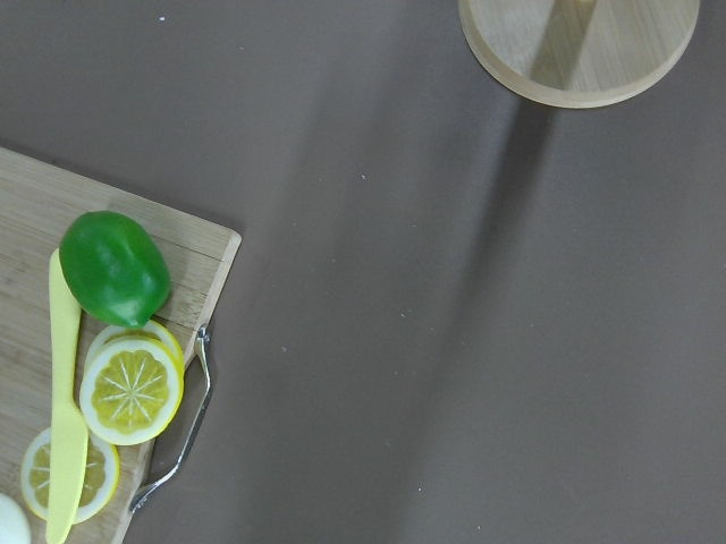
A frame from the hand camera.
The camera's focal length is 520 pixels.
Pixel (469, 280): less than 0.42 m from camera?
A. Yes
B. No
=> A.
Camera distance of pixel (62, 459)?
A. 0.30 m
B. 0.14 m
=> A.
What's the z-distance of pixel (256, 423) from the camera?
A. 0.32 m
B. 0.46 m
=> A.
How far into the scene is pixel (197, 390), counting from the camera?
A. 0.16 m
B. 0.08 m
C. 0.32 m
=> C.
